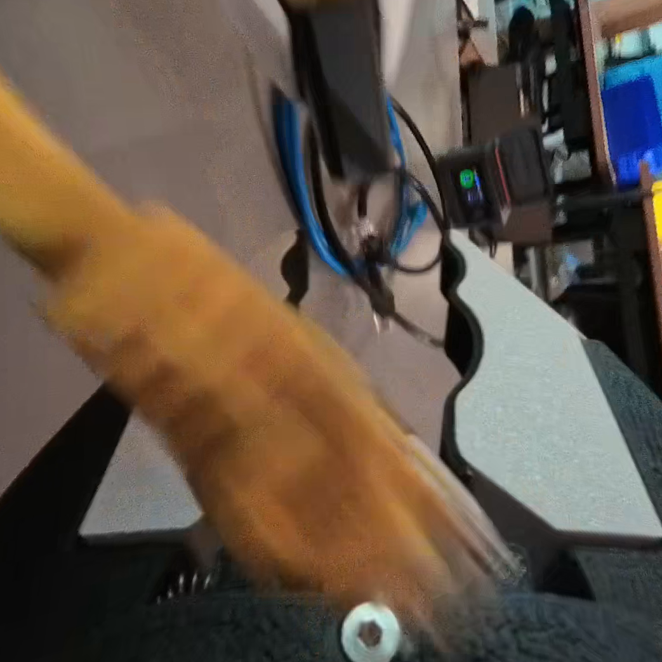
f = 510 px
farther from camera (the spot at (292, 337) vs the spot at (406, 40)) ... the spot at (406, 40)
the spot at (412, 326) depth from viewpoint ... 15 inches
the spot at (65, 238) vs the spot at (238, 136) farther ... the spot at (238, 136)
